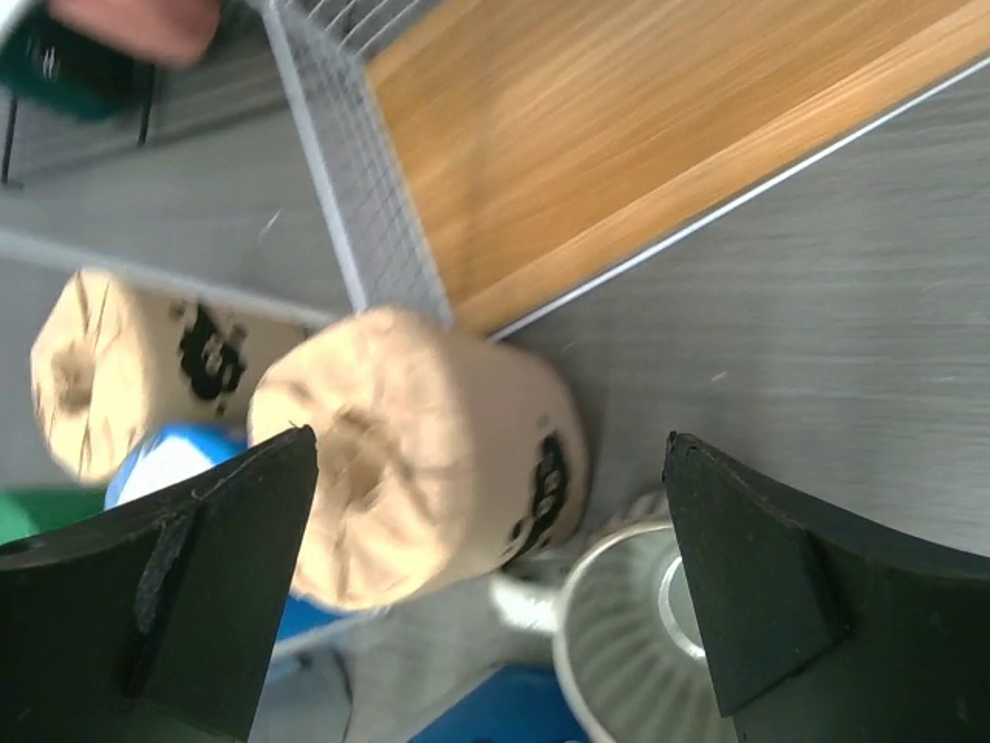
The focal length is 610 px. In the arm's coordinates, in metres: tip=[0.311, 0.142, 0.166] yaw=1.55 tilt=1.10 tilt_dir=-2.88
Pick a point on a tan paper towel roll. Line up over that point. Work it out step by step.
Tan paper towel roll: at (452, 441)
Spot straight below the gripper: (647, 452)
Gap right in the picture ≈ -0.034 m
Gap up in the picture ≈ 0.002 m
Picture right, in the arm's axes = (cos(yaw), sin(yaw)) = (cos(1.55), sin(1.55)) = (0.021, 1.000)
Picture up, in the arm's axes = (-sin(yaw), cos(yaw)) = (-1.000, 0.021)
Move = gap right × picture right + gap up × picture up = -0.034 × (0.021, 1.000) + 0.002 × (-1.000, 0.021) = (-0.003, -0.034) m
Goal = tip + move = (0.311, 0.142) + (-0.003, -0.034) = (0.308, 0.108) m
Length of the move = √((-0.003)² + (-0.034)²) = 0.034 m
Lined up before the move (within 0.02 m)? 0.034 ≥ 0.02, so no
